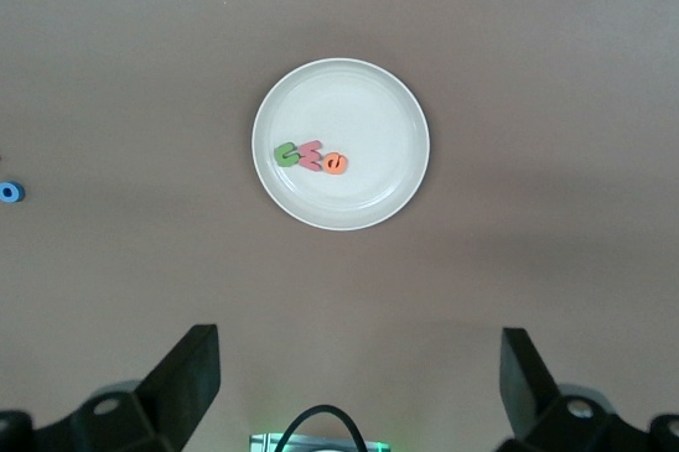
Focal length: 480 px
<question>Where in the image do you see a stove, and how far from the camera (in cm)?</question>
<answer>not in this picture</answer>
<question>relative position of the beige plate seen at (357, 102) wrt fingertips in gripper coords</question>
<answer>2.9 centimeters left, 8.5 centimeters up, 39.5 centimeters forward</answer>
